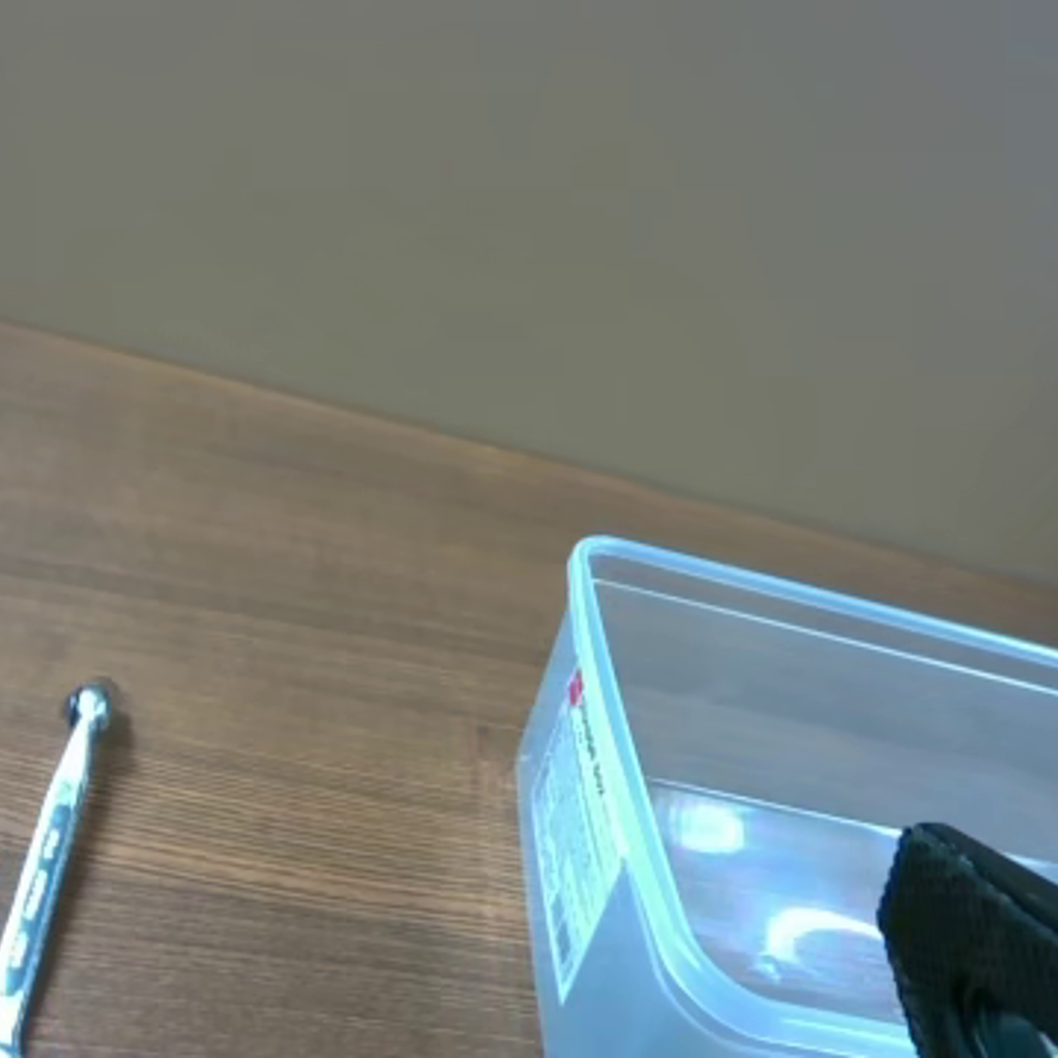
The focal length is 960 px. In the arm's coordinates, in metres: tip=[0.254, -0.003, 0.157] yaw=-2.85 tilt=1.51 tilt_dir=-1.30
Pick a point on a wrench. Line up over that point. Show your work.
Wrench: at (45, 856)
Spot straight below the gripper: below the image
Gap right in the image: about -0.068 m
Gap up in the image: about 0.118 m
Image right, in the arm's axes = (cos(yaw), sin(yaw)) = (cos(-2.85), sin(-2.85)) = (-0.958, -0.287)
Image up, in the arm's axes = (-sin(yaw), cos(yaw)) = (0.287, -0.958)
Move = gap right * image right + gap up * image up = -0.068 * (-0.958, -0.287) + 0.118 * (0.287, -0.958) = (0.099, -0.094) m
New position = tip + move = (0.254, -0.003) + (0.099, -0.094) = (0.353, -0.097) m
Distance to move = sqrt(0.099^2 + (-0.094)^2) = 0.137 m
Lined up before the move (within 0.02 m)? 0.137 >= 0.02, so no
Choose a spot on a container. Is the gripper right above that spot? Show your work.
Container: at (771, 721)
Spot straight below the gripper: below the image
Gap right in the image: about 0.173 m
Gap up in the image: about 0.223 m
Image right, in the arm's axes = (cos(yaw), sin(yaw)) = (cos(-2.85), sin(-2.85)) = (-0.958, -0.287)
Image up, in the arm's axes = (-sin(yaw), cos(yaw)) = (0.287, -0.958)
Move = gap right * image right + gap up * image up = 0.173 * (-0.958, -0.287) + 0.223 * (0.287, -0.958) = (-0.102, -0.263) m
New position = tip + move = (0.254, -0.003) + (-0.102, -0.263) = (0.152, -0.266) m
Distance to move = sqrt((-0.102)^2 + (-0.263)^2) = 0.282 m
Lined up (within 0.02 m)? 0.282 >= 0.02, so no
